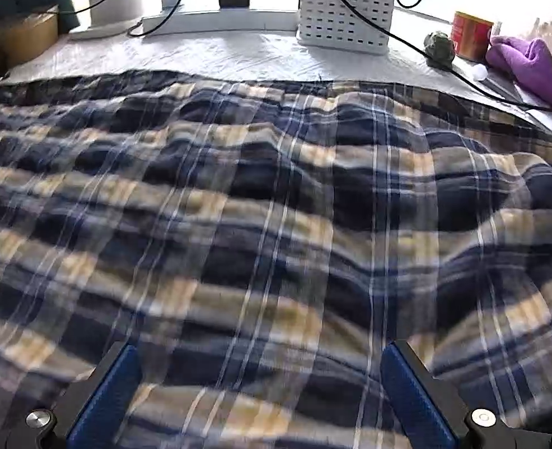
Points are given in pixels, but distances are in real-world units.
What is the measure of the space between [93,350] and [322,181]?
0.12m

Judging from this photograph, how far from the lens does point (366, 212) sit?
14.1 cm

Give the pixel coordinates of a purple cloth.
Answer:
(538, 70)

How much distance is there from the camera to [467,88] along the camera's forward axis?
290mm

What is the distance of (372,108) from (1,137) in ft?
0.86

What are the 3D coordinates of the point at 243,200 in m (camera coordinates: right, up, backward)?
(-0.014, 0.010, -0.148)

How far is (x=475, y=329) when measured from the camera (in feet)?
0.34

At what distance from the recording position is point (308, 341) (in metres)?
0.11

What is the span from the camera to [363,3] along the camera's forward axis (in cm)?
28.5

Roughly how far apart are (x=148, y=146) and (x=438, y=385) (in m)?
0.17

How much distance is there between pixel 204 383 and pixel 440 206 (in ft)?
0.37

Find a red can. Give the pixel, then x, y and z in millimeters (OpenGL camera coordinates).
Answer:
(473,33), at (251, 247, -336)

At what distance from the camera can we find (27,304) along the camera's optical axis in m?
0.11

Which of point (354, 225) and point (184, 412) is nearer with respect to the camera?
point (184, 412)

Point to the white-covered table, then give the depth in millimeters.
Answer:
(207, 56), 303 millimeters

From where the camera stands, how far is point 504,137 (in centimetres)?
16.0

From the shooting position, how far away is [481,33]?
0.33 m

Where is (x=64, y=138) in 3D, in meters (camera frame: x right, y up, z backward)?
(-0.133, 0.058, -0.185)

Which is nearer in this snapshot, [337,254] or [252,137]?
[337,254]
